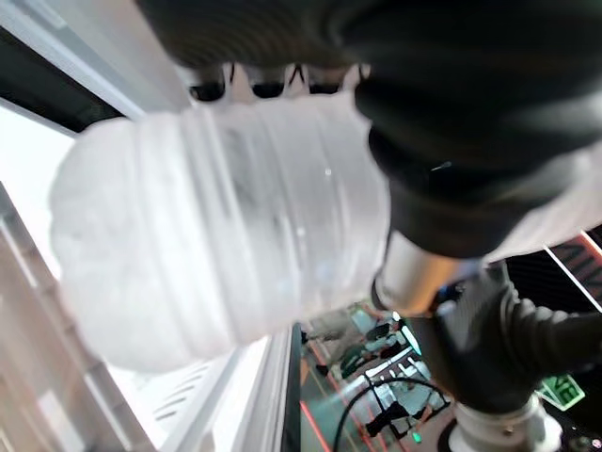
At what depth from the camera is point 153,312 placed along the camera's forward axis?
0.304ft

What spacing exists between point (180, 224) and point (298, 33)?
0.200 ft

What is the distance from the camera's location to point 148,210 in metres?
0.091

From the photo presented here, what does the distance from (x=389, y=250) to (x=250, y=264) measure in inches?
1.75

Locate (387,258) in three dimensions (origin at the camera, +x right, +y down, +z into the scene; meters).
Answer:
(0.026, 0.005, 0.096)

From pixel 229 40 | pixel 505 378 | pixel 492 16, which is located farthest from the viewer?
pixel 505 378

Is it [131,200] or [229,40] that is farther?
[131,200]

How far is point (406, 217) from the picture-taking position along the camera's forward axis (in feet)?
0.239

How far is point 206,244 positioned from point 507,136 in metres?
0.080

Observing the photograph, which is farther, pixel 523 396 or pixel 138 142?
pixel 523 396

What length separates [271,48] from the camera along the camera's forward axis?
6.9 centimetres

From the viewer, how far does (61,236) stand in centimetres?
8.8

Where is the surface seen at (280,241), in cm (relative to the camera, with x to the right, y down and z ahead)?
(-0.9, 0.0, 9.9)

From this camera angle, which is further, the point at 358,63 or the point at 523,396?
the point at 523,396

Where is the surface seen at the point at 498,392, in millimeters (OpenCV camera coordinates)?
(111, 86, 172)

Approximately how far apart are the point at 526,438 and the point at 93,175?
0.259m

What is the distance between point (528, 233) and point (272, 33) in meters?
0.124

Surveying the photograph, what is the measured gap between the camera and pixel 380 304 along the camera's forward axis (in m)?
0.100

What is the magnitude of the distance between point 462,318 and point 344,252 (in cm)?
11.0

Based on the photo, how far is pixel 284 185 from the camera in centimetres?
9.8

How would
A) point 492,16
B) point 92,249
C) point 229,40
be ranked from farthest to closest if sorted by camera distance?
1. point 92,249
2. point 229,40
3. point 492,16

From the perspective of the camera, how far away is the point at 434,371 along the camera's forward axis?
186mm

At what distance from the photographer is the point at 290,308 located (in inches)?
4.05
